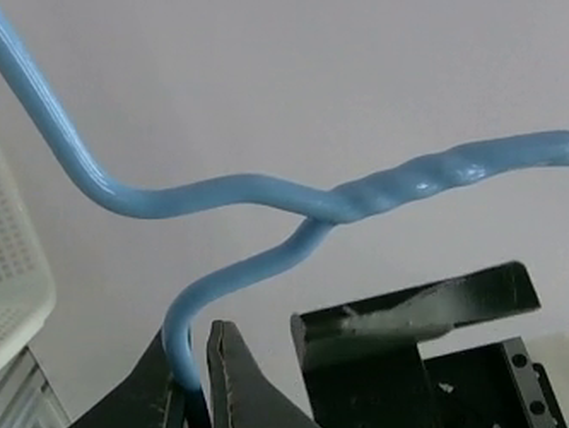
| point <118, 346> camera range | 85.1 cm |
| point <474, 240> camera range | 76.8 cm |
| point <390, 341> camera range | 26.2 cm |
